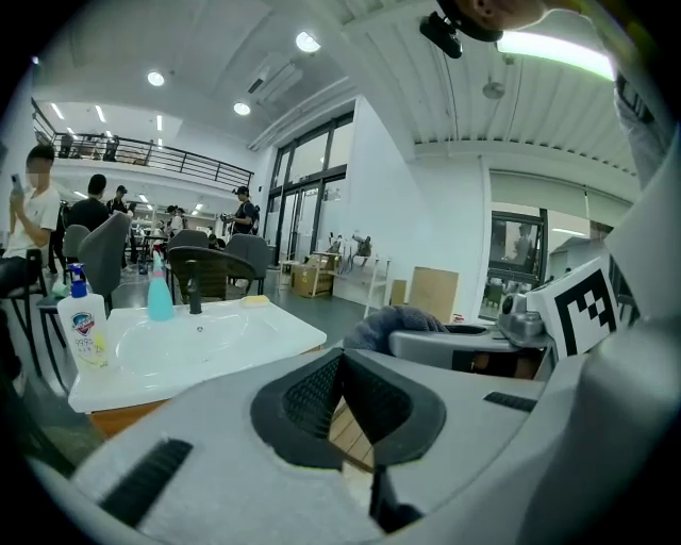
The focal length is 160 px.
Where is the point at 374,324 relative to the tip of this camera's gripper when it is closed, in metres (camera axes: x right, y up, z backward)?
(0.025, 0.000, -0.043)

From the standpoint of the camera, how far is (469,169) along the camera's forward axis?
169.9 cm

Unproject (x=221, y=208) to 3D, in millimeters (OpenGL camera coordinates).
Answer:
(-4181, 2209, -4703)

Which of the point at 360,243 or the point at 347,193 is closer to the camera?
the point at 360,243

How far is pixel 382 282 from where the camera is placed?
6.856 ft

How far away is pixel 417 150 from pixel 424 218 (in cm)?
110.6

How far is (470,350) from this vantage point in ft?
0.29

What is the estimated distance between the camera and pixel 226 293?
2.489 ft

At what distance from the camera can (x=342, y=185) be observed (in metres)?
3.38

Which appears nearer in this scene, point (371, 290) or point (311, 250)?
point (371, 290)

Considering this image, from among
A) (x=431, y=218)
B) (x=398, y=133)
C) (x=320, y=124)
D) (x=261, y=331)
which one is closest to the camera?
(x=261, y=331)

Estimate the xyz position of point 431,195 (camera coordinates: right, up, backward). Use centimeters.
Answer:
(133.7, 110.9, -205.2)

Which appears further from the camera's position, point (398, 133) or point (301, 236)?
point (301, 236)

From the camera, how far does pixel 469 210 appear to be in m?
1.77

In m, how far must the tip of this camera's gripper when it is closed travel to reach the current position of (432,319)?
0.09

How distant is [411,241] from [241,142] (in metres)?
6.69

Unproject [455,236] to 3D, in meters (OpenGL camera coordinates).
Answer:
(1.580, 0.463, -1.901)

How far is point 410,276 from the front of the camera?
2280 millimetres

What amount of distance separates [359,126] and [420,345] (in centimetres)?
404.1

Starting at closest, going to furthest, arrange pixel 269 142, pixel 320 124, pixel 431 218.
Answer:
pixel 431 218, pixel 320 124, pixel 269 142

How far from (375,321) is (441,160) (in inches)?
113.47

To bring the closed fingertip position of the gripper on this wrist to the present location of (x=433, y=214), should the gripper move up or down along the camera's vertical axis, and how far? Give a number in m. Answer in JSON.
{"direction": "up", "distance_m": 0.864}

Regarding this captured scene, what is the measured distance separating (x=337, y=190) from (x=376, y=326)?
3.82 meters

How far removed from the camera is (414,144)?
6.552 feet

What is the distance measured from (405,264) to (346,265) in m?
0.93

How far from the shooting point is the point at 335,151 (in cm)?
347.0

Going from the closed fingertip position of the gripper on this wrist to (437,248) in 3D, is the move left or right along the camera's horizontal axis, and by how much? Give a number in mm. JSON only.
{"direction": "right", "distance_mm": 1361}
